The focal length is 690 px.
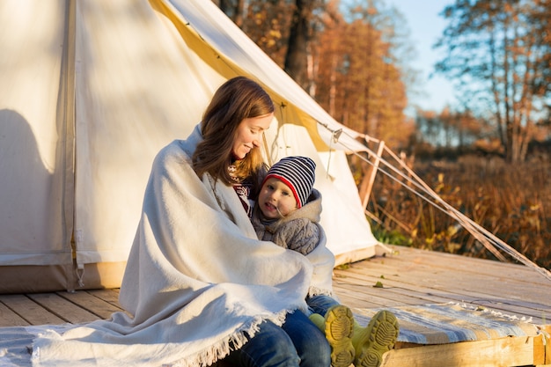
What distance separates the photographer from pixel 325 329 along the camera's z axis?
210cm

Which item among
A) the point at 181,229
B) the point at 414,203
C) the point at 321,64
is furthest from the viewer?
the point at 321,64

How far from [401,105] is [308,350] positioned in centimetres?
3353

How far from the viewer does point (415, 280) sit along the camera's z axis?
166 inches

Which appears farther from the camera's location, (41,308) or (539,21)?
(539,21)

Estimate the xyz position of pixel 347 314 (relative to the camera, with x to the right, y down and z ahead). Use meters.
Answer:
(0.21, 0.39, 2.06)

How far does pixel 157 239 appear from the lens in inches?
89.8

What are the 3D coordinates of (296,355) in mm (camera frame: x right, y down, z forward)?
(59, 489, 1967)

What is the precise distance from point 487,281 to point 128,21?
2.63m

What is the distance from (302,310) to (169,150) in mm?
694

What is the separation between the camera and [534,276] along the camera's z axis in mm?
4508

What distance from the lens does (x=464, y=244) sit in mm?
6500

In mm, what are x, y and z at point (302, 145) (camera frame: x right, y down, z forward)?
(174, -245, 4492)

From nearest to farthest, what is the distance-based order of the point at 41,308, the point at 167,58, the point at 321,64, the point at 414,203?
the point at 41,308, the point at 167,58, the point at 414,203, the point at 321,64

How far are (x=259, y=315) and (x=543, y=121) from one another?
16789mm

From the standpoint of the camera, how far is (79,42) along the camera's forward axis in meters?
3.64

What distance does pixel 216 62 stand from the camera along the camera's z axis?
4.11m

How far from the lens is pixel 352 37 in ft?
93.0

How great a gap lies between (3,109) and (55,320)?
124 cm

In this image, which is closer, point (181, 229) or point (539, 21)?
point (181, 229)

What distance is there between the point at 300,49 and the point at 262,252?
22.4 feet

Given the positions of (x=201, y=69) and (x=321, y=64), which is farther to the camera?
(x=321, y=64)

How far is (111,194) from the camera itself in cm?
364
